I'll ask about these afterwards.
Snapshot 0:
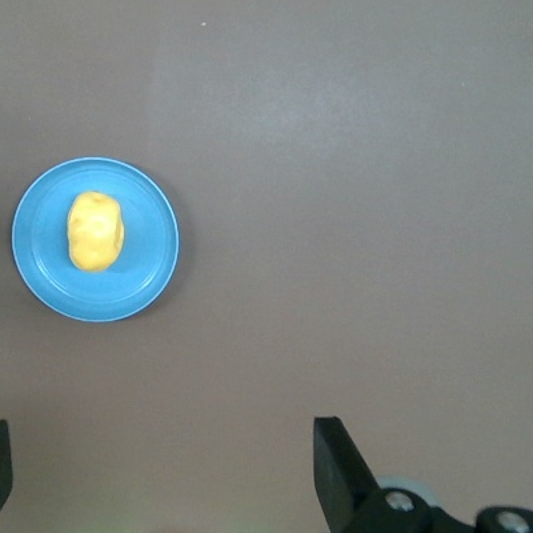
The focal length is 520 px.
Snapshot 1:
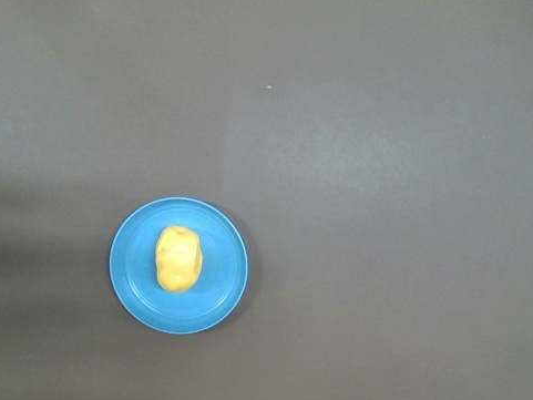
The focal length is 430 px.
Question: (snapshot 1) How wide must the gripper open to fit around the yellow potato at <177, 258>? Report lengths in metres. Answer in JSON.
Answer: {"answer_m": 0.06}

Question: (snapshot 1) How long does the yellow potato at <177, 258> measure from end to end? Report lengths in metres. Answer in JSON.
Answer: {"answer_m": 0.09}

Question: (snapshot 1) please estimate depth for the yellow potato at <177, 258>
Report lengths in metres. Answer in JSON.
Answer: {"answer_m": 0.58}

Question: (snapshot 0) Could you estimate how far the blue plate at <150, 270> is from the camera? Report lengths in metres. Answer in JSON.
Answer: {"answer_m": 0.63}

